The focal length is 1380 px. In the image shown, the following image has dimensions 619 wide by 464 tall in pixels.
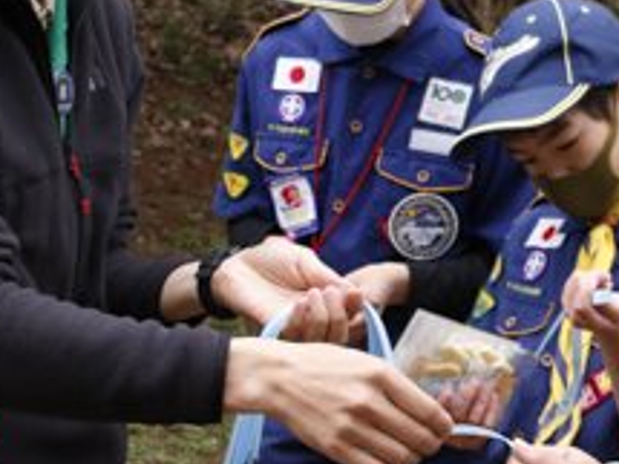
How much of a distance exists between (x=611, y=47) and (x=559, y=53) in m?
0.11

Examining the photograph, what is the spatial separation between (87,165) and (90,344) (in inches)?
20.4

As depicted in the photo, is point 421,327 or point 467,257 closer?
point 421,327

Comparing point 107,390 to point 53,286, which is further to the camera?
point 53,286

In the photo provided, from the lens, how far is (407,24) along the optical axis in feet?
10.1

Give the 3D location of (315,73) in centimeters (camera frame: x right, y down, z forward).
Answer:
(1, -36, 317)

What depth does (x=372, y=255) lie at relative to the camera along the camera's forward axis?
3.10 meters

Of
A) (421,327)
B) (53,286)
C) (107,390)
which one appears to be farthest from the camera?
(421,327)

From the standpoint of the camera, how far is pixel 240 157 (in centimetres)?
329

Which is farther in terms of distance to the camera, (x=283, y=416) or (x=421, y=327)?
(x=421, y=327)

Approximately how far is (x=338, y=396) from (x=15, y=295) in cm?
41

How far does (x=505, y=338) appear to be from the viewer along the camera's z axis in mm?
2693

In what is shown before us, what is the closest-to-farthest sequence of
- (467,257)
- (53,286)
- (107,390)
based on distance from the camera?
(107,390) → (53,286) → (467,257)

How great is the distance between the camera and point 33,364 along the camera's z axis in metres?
1.71

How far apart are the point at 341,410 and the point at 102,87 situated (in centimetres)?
77

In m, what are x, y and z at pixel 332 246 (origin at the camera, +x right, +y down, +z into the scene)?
(0.05, 0.03, 3.13)

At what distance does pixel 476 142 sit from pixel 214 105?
5.53 m

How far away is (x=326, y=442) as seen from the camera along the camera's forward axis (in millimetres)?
1739

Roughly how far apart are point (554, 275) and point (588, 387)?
0.25 m

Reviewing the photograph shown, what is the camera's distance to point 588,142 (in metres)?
2.59

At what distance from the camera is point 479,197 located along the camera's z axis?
3.12 metres

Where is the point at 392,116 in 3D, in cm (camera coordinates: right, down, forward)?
(19, -26, 309)

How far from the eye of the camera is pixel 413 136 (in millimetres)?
3056
